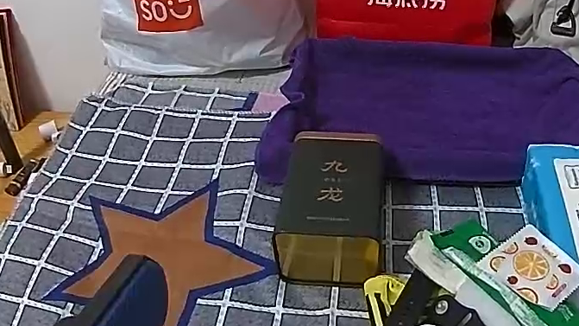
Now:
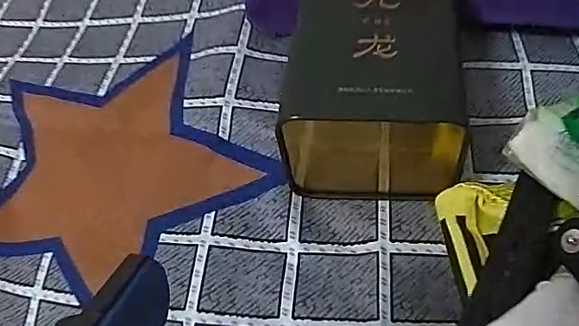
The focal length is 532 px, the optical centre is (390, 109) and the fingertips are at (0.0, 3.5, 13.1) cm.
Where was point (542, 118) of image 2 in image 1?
[424, 237]
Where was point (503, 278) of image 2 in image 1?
out of view
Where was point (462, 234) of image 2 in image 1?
[378, 304]
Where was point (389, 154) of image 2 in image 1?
[341, 259]
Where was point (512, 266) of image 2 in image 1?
[404, 320]
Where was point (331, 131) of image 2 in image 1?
[306, 242]
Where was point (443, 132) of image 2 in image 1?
[370, 246]
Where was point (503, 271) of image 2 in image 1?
[398, 323]
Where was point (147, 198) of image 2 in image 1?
[189, 277]
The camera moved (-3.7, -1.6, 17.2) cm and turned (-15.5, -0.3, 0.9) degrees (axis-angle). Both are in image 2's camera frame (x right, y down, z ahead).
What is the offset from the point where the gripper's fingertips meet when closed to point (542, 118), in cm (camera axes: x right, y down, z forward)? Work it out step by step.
In image 1: (424, 237)
Lens distortion: small
Corrected for the turn = (424, 237) rotated by (15.5, 0.3, -0.9) degrees = (427, 90)
Shift in x = 427 - 542 = -115 px
Pixels from centre = 427 - 390 = 37 px
Depth = (focal length * move right - pixels from centre * move ahead) / shift = (532 * (-3.7) - 37 * 17.2) / (-115) = (-1968.4 - 636.4) / (-115) = -2604.8 / (-115) = 22.7 cm
Right of the camera ≈ 6.7 cm
Down from the camera ≈ 0.4 cm
Offset = (right, down, depth) - fingertips = (6.7, 0.4, 22.7) - (0.0, 3.5, 13.1) = (6.7, -3.1, 9.6) cm
Between the fingers? no
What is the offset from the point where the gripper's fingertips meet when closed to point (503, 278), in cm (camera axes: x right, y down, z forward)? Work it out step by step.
In image 1: out of view, so can't triangulate
Depth by eye ≈ 20.3 cm
Right of the camera ≈ 4.5 cm
Down from the camera ≈ 6.8 cm
Offset = (right, down, depth) - fingertips = (4.5, 6.8, 20.3) - (0.0, 3.5, 13.1) = (4.5, 3.3, 7.2) cm
Between the fingers? no
